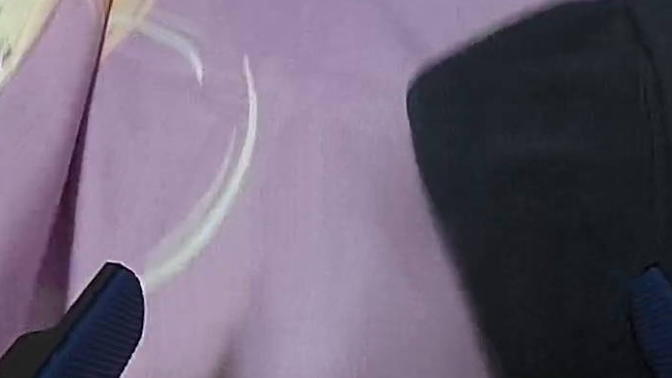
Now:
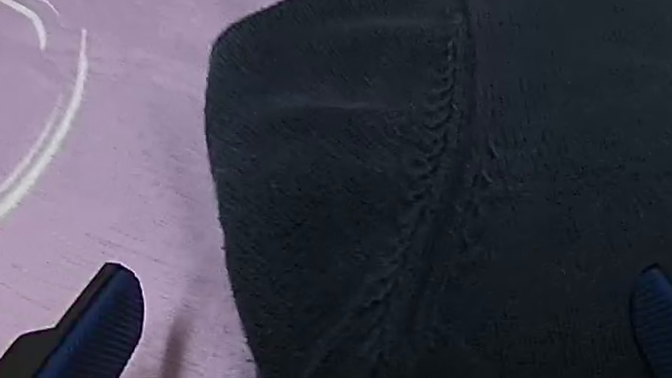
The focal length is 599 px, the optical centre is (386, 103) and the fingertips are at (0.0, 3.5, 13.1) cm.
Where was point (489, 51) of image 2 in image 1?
out of view
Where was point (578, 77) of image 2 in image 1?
out of view
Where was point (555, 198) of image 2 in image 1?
out of view
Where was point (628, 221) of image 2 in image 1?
out of view
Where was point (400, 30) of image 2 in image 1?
[593, 70]
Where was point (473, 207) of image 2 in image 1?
out of view
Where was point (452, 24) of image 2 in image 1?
[639, 63]
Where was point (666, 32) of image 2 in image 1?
out of view
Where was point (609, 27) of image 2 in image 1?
out of view
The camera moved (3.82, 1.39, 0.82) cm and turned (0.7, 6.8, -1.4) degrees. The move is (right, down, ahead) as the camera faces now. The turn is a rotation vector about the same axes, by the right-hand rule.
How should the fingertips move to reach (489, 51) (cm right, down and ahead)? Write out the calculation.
Same point in image 1: out of view, so can't triangulate
Estimated depth ≈ 16.0 cm
Right of the camera = (x − centre x) × depth ÷ focal length = (489 − 386) × 16.0 ÷ 599 = 2.8 cm
Down from the camera = (y − centre y) × depth ÷ focal length = (51 − 103) × 16.0 ÷ 599 = -1.4 cm
Offset = (right, down, depth) − fingertips = (2.8, -1.4, 16.0) − (0.0, 3.5, 13.1) = (2.8, -4.9, 2.9) cm
Would closing now pinch that exact spot? no
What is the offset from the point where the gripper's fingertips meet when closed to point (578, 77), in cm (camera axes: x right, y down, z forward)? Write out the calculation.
Same point in image 1: out of view, so can't triangulate
Estimated depth ≈ 15.4 cm
Right of the camera ≈ 5.1 cm
Down from the camera ≈ -0.7 cm
Offset = (right, down, depth) − fingertips = (5.1, -0.7, 15.4) − (0.0, 3.5, 13.1) = (5.1, -4.2, 2.3) cm
Would closing now pinch that exact spot? no
